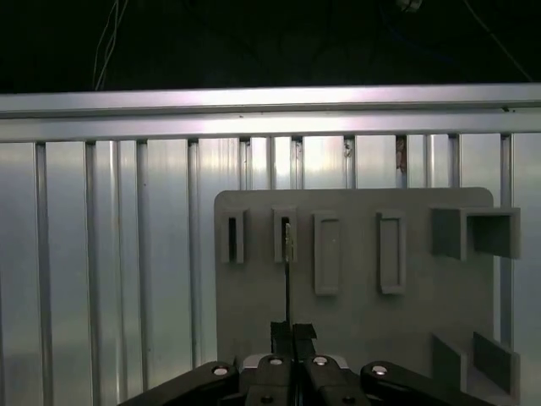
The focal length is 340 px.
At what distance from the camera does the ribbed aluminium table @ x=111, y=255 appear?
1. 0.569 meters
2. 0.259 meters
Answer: 2.
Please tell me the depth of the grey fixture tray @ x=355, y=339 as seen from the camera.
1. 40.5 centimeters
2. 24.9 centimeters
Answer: 2.
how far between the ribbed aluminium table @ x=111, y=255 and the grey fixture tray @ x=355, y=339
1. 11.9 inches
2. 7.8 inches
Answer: 2.
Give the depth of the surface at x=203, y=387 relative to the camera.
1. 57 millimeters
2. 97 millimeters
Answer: 2.
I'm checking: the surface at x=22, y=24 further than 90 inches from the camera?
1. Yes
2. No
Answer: 2.
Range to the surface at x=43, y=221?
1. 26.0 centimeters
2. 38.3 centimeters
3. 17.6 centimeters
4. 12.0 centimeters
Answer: 1.
